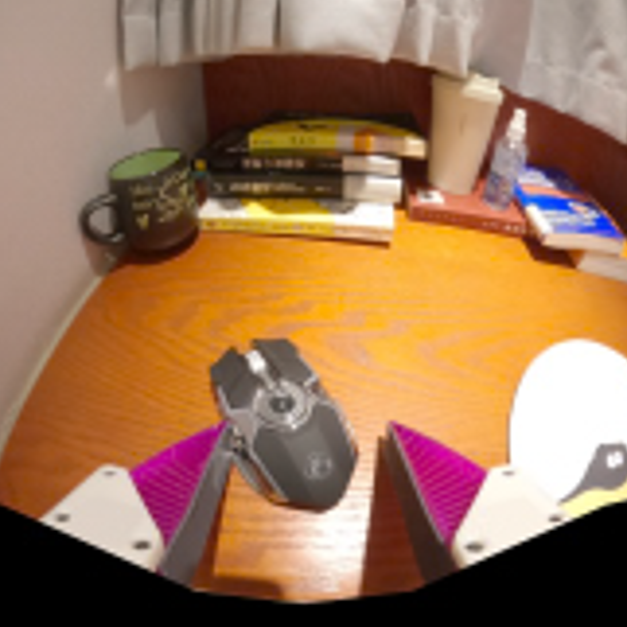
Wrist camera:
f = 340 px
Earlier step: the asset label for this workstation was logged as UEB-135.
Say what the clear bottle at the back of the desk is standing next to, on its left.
A tall cream-coloured cup.
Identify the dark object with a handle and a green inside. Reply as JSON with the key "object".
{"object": "mug"}
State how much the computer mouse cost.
Can't tell from the photo.
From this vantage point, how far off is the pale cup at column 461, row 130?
approximately 13.2 inches
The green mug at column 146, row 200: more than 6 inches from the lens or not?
yes
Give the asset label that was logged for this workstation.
UEB-135
